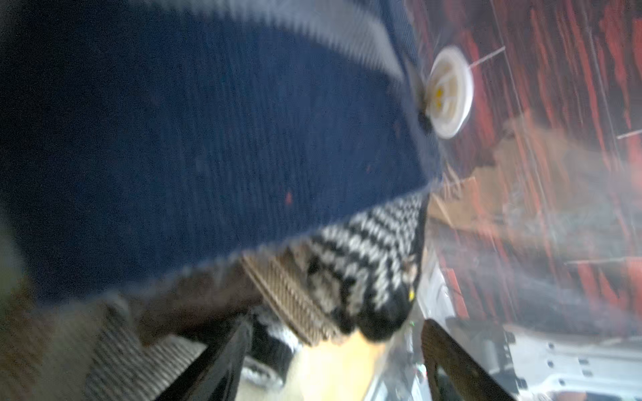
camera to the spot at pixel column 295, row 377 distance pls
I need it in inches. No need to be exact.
approximately 8 inches

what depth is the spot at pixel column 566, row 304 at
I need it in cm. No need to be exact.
approximately 52 centimetres

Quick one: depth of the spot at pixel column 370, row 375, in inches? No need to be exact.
approximately 12 inches

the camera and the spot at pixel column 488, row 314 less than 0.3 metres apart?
nope

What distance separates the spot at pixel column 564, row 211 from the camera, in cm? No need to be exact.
approximately 48 centimetres

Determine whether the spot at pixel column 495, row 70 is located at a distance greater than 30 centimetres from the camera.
yep

